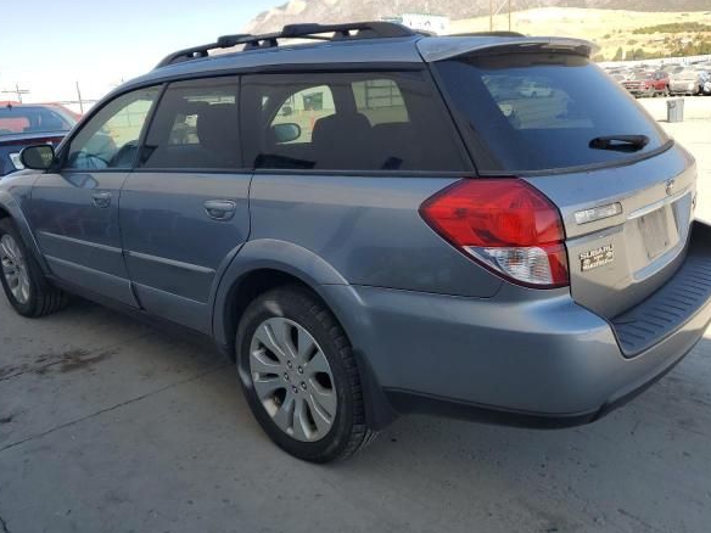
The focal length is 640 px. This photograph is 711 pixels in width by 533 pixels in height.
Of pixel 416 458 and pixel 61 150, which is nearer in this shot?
pixel 416 458

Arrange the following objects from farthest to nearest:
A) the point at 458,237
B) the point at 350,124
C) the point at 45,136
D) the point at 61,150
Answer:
the point at 45,136 → the point at 61,150 → the point at 350,124 → the point at 458,237

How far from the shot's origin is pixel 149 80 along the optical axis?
3504 mm

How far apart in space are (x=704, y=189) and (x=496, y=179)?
7162mm

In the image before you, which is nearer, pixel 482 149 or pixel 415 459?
pixel 482 149

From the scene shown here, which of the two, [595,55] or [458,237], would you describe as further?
[595,55]

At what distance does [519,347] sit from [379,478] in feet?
3.36

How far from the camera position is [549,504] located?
2.52 metres

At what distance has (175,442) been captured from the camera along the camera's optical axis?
3.06 meters

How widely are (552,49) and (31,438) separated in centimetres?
301

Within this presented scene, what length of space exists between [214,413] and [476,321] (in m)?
1.75

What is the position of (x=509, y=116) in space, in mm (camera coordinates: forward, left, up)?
(2276, -547, 534)

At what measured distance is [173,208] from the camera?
3.14m

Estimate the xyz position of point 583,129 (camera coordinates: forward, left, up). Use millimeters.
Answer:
(2447, -872, 523)

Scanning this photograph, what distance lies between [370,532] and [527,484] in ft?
2.32

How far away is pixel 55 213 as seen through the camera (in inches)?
162

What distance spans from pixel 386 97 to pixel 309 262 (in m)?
0.70

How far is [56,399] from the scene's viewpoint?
3527 millimetres

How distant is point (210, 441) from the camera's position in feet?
10.0

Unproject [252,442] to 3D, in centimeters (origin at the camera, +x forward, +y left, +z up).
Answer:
(303, 49, -83)

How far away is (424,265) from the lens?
2.19 m

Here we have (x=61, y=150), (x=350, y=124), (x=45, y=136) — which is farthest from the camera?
(x=45, y=136)

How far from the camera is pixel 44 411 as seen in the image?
11.1 ft
